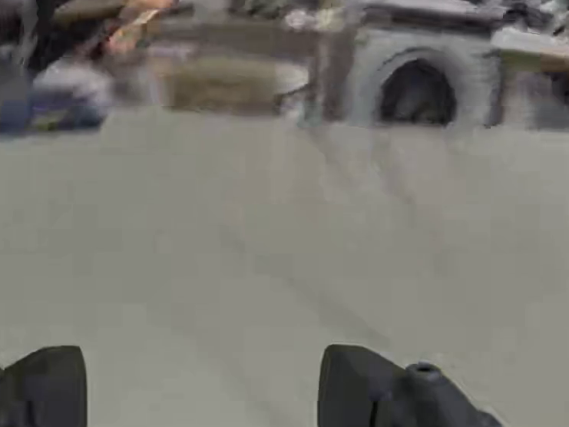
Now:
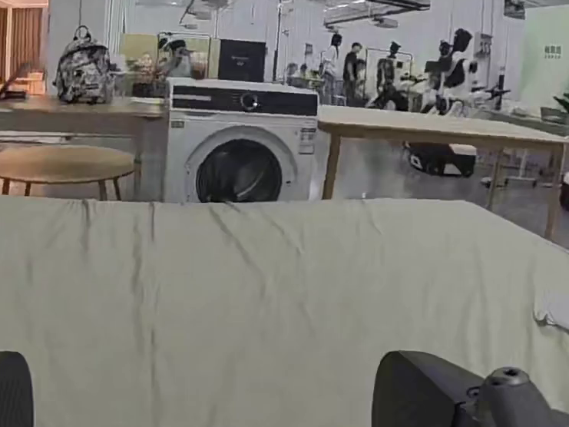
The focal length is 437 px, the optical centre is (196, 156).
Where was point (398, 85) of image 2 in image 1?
[529, 2]
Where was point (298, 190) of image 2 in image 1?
[471, 115]
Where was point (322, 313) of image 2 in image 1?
[560, 244]
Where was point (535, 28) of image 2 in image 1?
out of view
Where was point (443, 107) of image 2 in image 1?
out of view
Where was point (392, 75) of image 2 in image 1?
out of view
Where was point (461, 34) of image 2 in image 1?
out of view
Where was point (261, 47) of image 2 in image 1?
out of view
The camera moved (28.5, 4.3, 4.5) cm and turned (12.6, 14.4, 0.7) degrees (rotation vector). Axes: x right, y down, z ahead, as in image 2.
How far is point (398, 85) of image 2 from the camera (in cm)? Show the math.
Match in image 1: (529, 2)
Lens distortion: too large to triangulate
Depth by eye ~ 661.4 cm
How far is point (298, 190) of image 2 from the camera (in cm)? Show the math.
Match in image 1: (471, 115)
Lens distortion: too large to triangulate
Depth by eye ~ 176.2 cm
